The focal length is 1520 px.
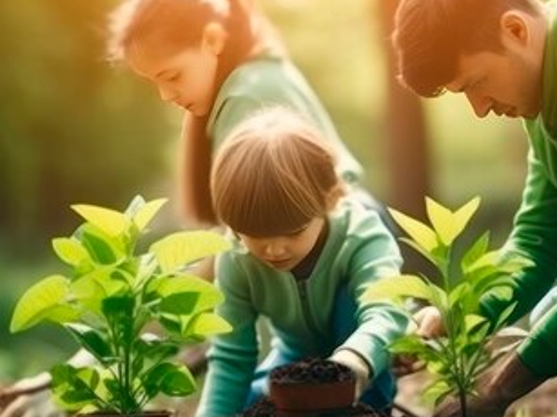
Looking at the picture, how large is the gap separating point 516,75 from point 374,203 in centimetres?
130

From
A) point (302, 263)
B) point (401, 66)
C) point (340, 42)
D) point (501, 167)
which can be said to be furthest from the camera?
point (501, 167)

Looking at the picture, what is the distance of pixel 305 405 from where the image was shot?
174 inches

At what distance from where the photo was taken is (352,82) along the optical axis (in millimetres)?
39441

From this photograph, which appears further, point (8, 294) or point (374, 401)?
point (8, 294)

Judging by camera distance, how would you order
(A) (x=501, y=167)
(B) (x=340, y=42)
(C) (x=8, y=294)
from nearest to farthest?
(C) (x=8, y=294) → (B) (x=340, y=42) → (A) (x=501, y=167)

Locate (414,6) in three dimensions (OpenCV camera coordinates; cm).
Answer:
(39, -58, 433)

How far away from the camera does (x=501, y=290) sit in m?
4.67

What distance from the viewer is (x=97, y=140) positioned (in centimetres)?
2075

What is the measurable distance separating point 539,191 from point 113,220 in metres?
1.50

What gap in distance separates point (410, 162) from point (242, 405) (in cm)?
553

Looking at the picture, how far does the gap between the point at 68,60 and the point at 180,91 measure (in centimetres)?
1402

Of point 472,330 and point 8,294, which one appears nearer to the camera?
point 472,330

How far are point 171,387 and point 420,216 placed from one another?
20.0ft

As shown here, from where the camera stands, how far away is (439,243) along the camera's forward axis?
4550 mm

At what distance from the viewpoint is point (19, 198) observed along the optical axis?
65.4 ft

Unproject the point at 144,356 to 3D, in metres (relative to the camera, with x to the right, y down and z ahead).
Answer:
(-0.40, 0.44, 4.57)

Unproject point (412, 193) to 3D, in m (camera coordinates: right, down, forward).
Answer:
(0.96, -0.11, 10.83)

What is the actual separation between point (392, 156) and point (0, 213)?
37.2 feet

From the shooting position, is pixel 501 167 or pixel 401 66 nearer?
pixel 401 66

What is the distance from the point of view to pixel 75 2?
18910 mm

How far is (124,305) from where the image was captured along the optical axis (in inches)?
176

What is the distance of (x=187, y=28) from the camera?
18.4ft
